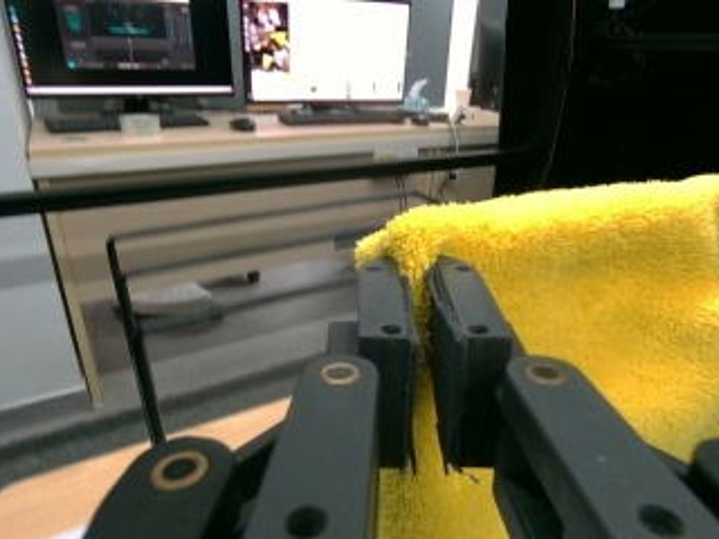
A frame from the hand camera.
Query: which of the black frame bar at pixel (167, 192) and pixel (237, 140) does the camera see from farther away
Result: pixel (237, 140)
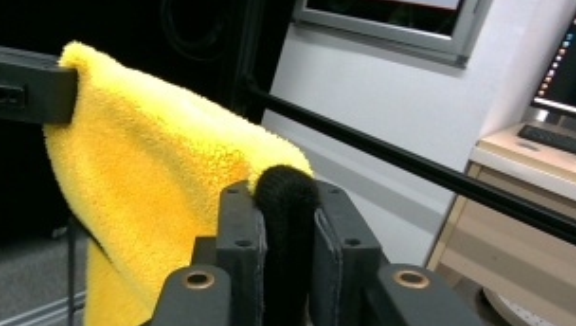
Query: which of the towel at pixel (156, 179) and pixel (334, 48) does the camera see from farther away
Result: pixel (334, 48)
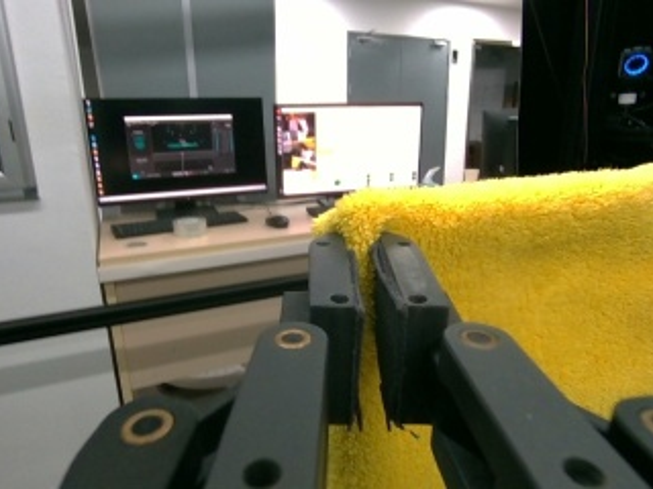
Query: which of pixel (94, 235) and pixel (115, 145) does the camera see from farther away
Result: pixel (115, 145)
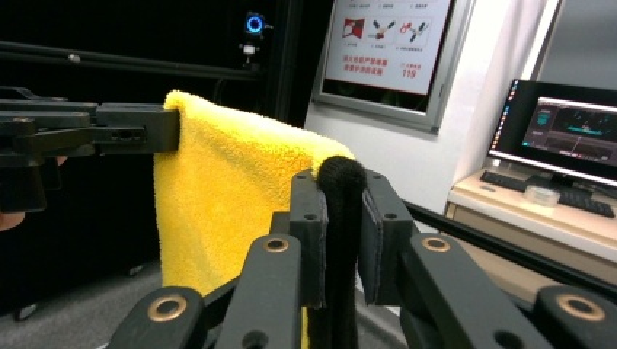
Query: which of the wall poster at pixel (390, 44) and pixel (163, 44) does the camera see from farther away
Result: the wall poster at pixel (390, 44)
